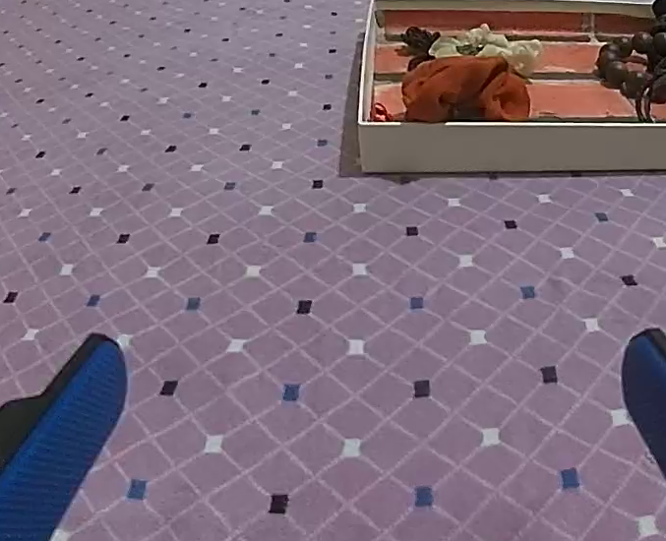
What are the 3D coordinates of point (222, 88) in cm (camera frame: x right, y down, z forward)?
(-9.2, -14.8, 47.9)

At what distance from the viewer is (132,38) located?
0.60 m

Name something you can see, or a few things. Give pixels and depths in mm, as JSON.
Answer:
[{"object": "purple diamond-patterned bed", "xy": [173, 199], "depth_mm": 359}]

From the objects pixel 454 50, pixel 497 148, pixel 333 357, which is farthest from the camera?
pixel 454 50

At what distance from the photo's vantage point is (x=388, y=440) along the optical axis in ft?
0.76

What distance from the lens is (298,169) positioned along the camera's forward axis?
0.38 meters

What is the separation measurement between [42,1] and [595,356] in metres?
0.82

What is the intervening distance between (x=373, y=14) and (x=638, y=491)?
0.45 metres

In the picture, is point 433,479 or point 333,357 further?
point 333,357

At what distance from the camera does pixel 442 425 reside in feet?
0.76

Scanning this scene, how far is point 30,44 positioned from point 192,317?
521 millimetres

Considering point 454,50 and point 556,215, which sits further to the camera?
point 454,50

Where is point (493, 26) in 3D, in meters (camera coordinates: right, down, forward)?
(0.150, -0.225, 0.517)

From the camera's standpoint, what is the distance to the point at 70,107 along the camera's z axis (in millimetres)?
473

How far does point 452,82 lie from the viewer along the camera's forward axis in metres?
0.33

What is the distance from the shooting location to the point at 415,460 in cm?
22.2

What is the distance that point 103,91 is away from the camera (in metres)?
0.49

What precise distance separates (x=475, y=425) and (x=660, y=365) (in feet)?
0.49
